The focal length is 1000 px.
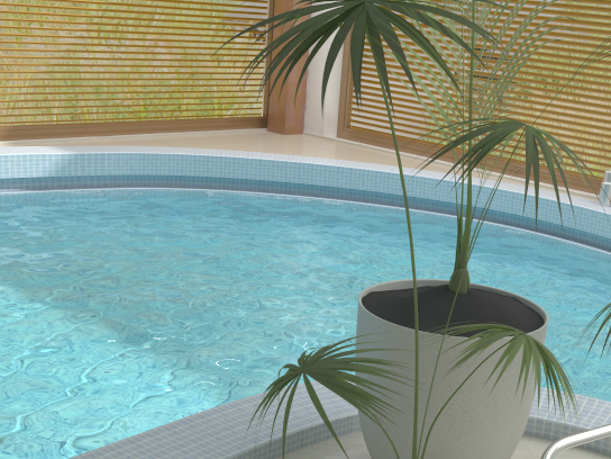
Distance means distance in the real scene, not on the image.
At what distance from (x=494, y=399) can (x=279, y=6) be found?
8.88 metres

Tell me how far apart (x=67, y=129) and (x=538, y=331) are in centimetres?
776

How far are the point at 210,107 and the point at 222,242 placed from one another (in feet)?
30.6

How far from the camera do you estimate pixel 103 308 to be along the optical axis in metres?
5.95

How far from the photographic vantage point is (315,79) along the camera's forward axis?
1160 centimetres

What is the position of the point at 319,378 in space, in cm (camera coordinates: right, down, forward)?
(4, 37, 247)

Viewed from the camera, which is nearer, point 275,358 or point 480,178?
point 275,358

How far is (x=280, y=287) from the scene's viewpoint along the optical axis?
21.7ft

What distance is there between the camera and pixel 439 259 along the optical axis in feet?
25.0

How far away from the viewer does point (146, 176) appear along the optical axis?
943 centimetres

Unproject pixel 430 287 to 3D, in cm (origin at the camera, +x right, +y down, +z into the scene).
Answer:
(47, 22, 370)

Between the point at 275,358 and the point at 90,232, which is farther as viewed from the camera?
the point at 90,232

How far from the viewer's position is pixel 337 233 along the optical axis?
8.20 meters

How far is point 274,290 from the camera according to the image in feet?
21.4

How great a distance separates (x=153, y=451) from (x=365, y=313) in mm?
878

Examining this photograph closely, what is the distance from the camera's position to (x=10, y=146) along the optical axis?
29.6 feet

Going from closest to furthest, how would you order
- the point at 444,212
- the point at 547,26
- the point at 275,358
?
the point at 275,358 < the point at 444,212 < the point at 547,26

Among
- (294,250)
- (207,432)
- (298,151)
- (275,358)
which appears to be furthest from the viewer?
(298,151)

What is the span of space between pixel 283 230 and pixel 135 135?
3.01m

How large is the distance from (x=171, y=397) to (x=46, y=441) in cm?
68

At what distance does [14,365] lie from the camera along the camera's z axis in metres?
5.03

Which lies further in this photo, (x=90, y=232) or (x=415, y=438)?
(x=90, y=232)

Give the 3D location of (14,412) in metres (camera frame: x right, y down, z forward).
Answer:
(-1.27, 0.80, 4.50)
